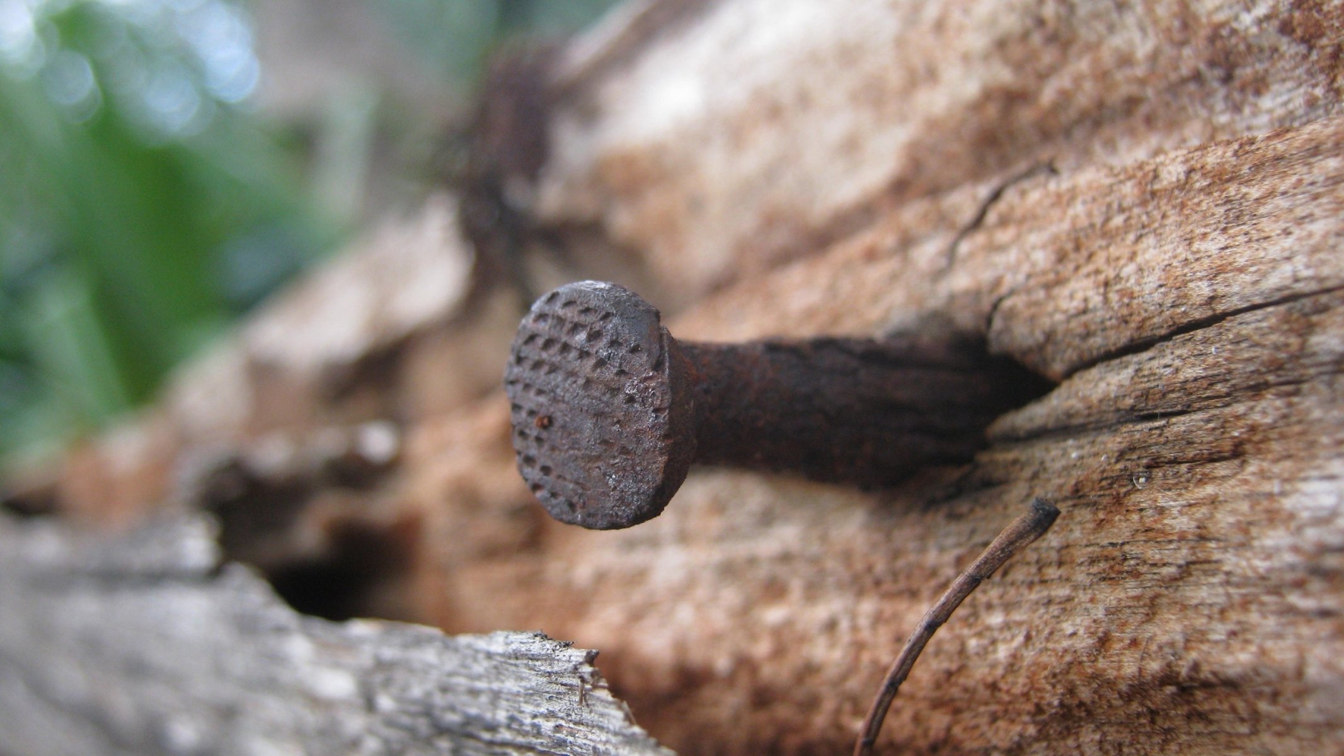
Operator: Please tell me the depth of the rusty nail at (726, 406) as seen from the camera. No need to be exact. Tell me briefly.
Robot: Looking through the camera, the rusty nail at (726, 406) is about 0.04 metres away.
